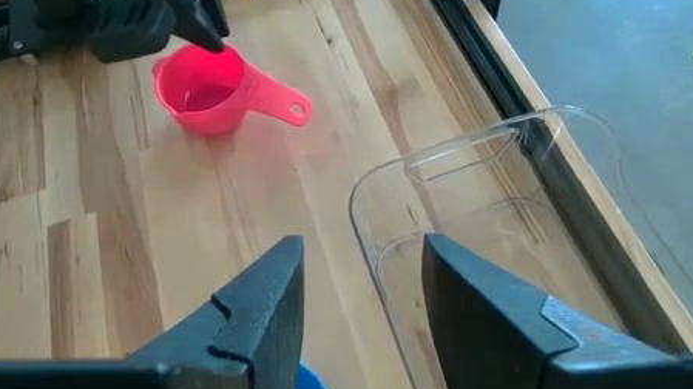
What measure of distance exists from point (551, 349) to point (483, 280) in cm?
2.1

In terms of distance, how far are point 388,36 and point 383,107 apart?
8.6cm

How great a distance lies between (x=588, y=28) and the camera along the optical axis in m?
1.60

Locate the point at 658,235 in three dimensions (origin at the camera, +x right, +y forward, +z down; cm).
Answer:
(78.8, 130.8, 10.2)

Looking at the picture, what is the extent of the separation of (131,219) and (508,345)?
1.344 feet

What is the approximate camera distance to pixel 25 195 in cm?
44.1

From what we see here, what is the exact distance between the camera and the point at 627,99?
1.48 metres

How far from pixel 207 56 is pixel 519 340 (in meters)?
0.43

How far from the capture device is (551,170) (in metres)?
0.41

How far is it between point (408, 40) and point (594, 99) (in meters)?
1.21

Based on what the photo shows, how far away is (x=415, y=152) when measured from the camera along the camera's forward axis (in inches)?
17.09

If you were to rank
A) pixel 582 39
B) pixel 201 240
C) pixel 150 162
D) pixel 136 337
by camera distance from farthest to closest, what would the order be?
pixel 582 39, pixel 150 162, pixel 201 240, pixel 136 337

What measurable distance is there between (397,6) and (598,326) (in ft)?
1.61

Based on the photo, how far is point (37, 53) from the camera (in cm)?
51.7

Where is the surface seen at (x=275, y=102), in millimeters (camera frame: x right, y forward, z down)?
(-60, 417, -78)

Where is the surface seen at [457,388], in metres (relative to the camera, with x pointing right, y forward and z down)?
(0.019, 0.089, 0.033)

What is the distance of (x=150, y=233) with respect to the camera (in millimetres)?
417

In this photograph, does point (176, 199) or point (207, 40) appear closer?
point (207, 40)

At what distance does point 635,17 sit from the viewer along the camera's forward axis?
1612 mm

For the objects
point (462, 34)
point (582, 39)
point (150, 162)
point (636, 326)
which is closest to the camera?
point (636, 326)

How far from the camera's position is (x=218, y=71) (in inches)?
17.91

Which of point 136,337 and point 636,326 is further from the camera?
point 136,337
